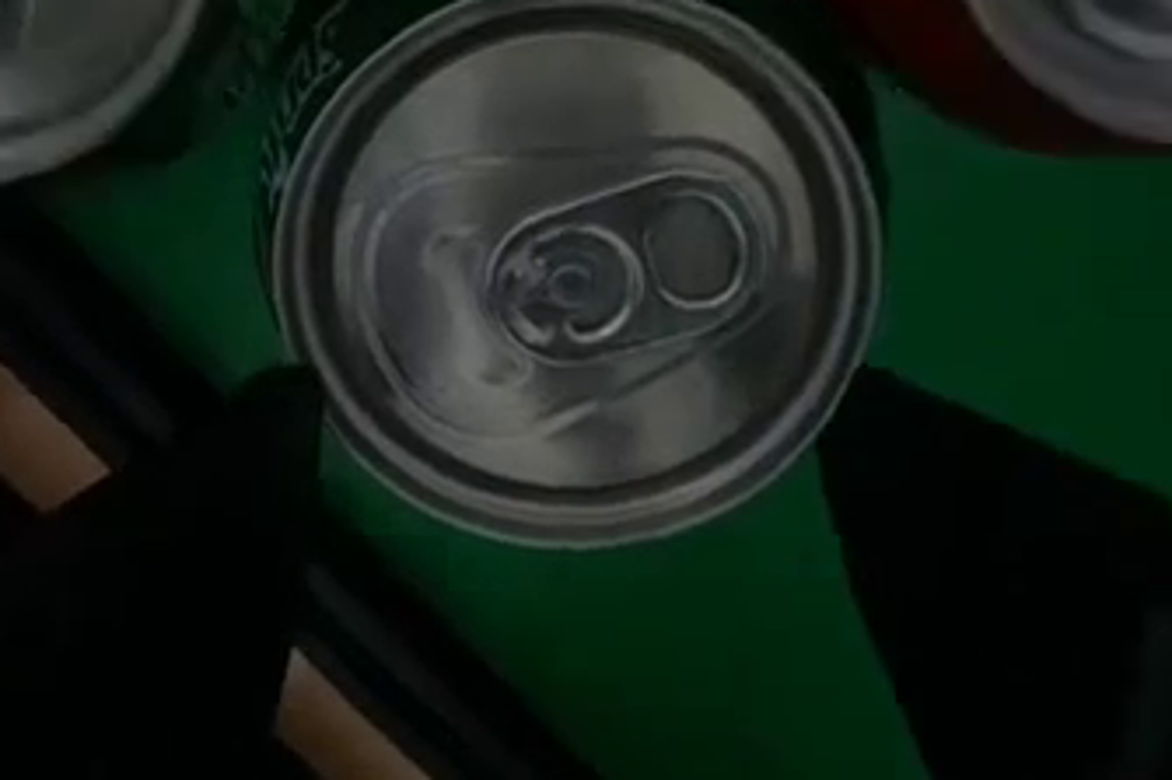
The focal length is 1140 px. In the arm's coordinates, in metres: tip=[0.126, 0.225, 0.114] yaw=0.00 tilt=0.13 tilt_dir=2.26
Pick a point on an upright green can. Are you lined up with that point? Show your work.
Upright green can: at (575, 260)
Going straight down, the gripper lands at: (560, 415)
Error right in the image ≈ 0.001 m
Error up in the image ≈ 0.016 m
Image right, in the arm's axes = (cos(yaw), sin(yaw)) = (cos(0.00), sin(0.00)) = (1.000, 0.000)
Image up, in the arm's axes = (-sin(yaw), cos(yaw)) = (0.000, 1.000)
Move = error right × image right + error up × image up = 0.001 × (1.000, 0.000) + 0.016 × (0.000, 1.000) = (0.001, 0.016) m
Target = tip + move = (0.126, 0.225) + (0.001, 0.016) = (0.127, 0.241) m
Distance to move = √(0.001² + 0.016²) = 0.016 m
Lined up (within 0.02 m)? 0.016 < 0.02, so yes
